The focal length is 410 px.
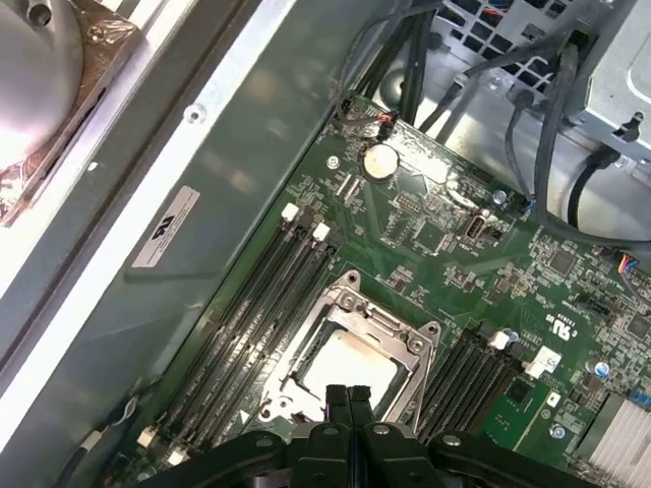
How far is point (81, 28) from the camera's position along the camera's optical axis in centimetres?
26.1

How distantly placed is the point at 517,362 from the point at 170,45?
22.6cm

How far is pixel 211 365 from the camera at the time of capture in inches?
9.24

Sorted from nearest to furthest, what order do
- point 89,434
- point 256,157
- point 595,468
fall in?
point 256,157
point 89,434
point 595,468

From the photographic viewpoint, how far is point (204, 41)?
91 millimetres

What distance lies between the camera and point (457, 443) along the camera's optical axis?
10.7 centimetres

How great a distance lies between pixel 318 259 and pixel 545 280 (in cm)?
13.4

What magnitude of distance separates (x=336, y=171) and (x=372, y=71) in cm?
7.2

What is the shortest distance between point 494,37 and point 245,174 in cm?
16.8

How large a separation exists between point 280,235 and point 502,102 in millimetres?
165

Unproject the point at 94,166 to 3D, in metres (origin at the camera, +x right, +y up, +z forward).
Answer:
(-0.051, 0.018, 0.090)

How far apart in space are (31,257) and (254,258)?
15.1cm

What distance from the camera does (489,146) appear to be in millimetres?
253

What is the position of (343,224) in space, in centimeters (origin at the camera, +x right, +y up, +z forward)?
(1.2, 1.4, 23.9)

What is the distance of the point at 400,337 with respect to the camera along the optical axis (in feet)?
0.766

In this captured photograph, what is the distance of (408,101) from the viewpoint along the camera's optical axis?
250 millimetres

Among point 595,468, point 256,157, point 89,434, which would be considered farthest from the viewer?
point 595,468

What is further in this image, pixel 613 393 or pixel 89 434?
pixel 613 393

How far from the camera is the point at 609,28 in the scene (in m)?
0.168

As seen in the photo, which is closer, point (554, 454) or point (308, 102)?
point (308, 102)

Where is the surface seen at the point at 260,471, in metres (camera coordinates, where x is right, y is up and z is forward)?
(-0.015, -0.055, 0.100)

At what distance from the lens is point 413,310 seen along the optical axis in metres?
0.236
